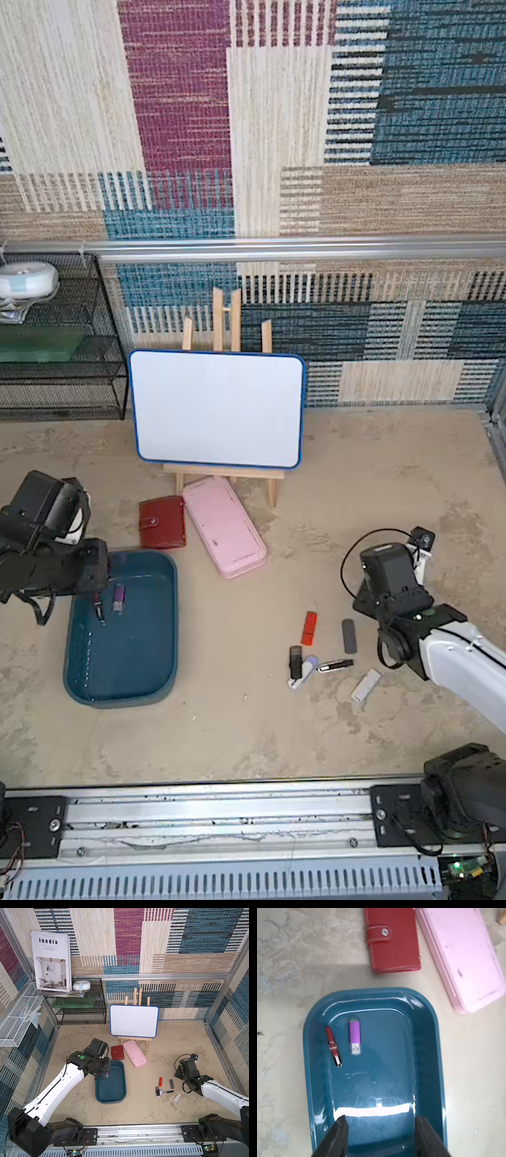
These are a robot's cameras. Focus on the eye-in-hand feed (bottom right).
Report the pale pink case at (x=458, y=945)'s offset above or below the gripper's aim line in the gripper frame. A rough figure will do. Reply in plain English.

Move 8cm up.

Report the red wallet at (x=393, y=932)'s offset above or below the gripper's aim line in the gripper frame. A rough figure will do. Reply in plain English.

Move 10cm up.

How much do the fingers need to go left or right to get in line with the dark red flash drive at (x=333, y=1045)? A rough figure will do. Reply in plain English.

Roughly 7cm left for the dark red flash drive at (x=333, y=1045).

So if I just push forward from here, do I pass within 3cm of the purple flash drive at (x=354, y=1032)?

No

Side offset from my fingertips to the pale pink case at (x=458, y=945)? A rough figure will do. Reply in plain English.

For the pale pink case at (x=458, y=945): 11cm right.

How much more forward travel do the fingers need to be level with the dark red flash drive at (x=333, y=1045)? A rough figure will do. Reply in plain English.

It's 14cm.

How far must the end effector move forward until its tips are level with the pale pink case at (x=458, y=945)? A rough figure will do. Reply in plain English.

Around 21cm forward.

